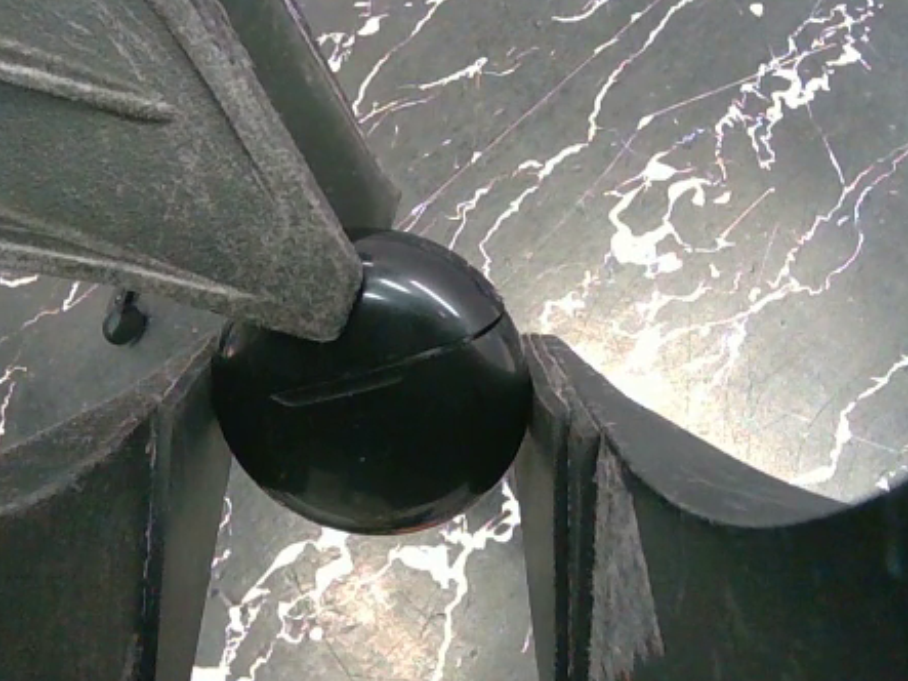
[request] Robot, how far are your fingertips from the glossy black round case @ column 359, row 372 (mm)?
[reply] 35
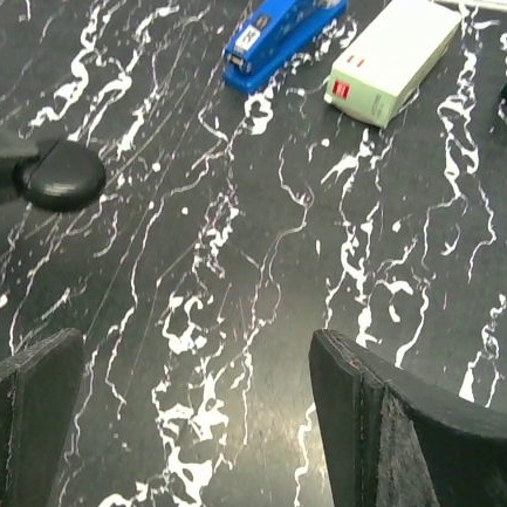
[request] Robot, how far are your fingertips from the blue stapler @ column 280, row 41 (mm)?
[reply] 340
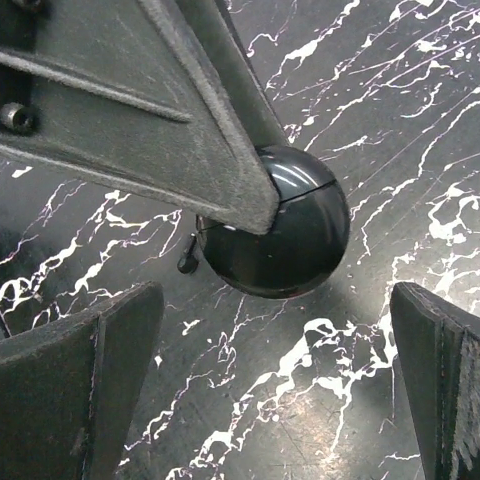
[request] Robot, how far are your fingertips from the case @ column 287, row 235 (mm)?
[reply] 41
